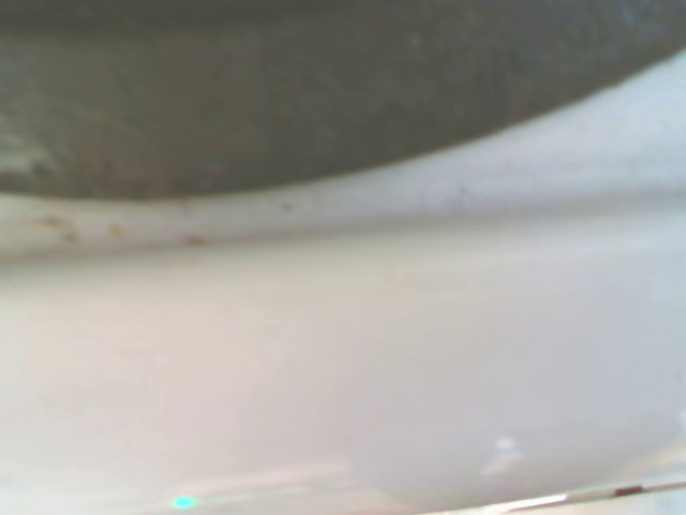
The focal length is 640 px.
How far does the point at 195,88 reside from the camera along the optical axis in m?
0.06

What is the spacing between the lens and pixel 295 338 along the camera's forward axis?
5.7 centimetres

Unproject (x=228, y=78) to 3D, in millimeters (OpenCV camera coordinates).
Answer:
(-11, -16, 58)

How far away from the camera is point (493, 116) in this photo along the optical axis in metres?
0.06

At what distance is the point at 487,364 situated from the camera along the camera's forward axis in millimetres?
60

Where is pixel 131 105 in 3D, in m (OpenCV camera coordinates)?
(-0.020, -0.014, 0.057)

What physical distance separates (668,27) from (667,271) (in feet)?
0.08

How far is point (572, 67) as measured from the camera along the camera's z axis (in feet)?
0.20

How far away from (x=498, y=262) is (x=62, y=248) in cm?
4.1

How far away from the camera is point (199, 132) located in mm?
58

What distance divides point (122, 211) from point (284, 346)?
2.0 centimetres

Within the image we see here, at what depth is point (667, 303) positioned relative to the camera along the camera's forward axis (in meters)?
0.06

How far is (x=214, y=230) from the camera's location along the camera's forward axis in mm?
61

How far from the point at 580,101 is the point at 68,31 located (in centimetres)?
4.7

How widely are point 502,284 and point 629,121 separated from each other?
2.1 centimetres

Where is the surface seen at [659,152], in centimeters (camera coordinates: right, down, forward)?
(3.1, -1.1, 6.4)

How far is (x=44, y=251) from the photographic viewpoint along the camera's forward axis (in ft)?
0.20

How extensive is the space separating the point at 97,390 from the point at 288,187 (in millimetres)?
25
